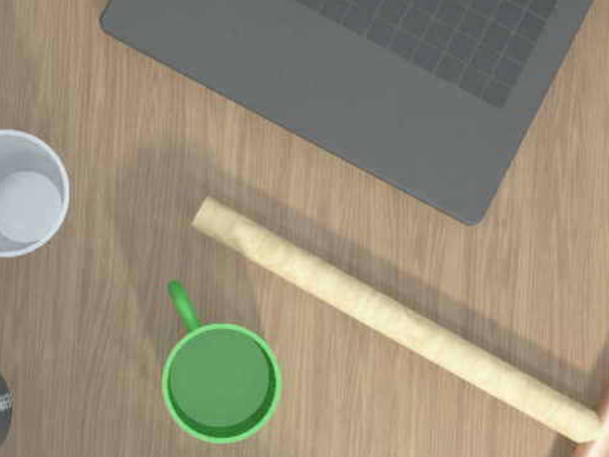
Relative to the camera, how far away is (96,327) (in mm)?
798

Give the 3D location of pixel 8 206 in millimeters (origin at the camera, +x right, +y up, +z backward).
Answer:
(-210, 16, -795)

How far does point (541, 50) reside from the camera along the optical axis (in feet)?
2.729

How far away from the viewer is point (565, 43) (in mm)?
834

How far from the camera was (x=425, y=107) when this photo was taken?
0.820 m

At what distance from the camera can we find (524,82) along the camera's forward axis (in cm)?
82.9

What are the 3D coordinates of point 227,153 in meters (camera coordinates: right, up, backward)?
(-0.055, 0.054, -0.816)

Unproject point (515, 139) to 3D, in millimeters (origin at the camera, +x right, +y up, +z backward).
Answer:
(152, 64, -825)

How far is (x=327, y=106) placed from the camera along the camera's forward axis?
814 mm

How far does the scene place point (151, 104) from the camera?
2.671ft

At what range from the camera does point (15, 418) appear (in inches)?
31.01

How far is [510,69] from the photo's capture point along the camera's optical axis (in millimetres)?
827
